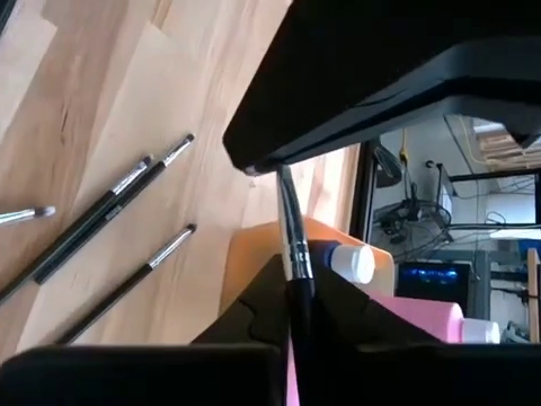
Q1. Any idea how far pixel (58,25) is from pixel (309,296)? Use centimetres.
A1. 21.6 centimetres.

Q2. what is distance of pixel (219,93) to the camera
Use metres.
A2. 0.298 metres.

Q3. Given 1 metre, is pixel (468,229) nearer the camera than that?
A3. No.

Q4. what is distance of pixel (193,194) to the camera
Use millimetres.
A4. 272 millimetres.

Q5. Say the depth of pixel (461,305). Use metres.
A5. 2.395 metres.

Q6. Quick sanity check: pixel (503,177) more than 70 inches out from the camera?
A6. Yes.

